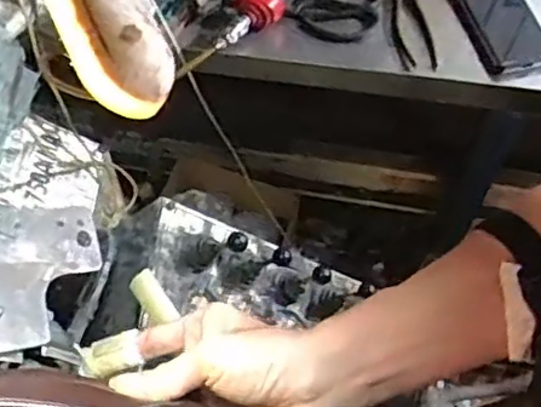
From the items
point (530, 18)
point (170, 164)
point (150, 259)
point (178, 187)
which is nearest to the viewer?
point (150, 259)

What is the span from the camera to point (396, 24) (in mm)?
937

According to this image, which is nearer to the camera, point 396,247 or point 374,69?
point 374,69

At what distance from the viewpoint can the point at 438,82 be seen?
903mm

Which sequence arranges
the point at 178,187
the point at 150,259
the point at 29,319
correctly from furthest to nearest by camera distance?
1. the point at 178,187
2. the point at 150,259
3. the point at 29,319

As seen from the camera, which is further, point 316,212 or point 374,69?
point 316,212

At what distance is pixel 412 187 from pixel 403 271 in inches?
9.49

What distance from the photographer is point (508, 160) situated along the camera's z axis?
4.716 ft

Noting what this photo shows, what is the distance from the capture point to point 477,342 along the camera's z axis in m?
0.427

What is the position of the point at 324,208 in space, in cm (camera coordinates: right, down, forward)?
(12.3, 1.3, 161.6)

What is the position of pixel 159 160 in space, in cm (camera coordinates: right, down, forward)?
(-25.1, -9.7, 158.6)

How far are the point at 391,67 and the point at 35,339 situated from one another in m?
0.626

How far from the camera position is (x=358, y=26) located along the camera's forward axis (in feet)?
3.115

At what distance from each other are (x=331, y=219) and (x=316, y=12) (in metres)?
0.743

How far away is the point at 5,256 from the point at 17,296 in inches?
1.02

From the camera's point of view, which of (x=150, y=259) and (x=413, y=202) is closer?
(x=150, y=259)

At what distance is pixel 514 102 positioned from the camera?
2.933 feet

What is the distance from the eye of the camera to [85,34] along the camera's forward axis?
0.579 ft

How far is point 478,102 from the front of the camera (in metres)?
0.906

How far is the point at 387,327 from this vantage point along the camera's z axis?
16.53 inches

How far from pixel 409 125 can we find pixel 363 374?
1.080 meters

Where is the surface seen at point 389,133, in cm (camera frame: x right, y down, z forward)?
(24.1, -14.1, 145.9)

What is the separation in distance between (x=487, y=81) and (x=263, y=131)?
2.101 ft
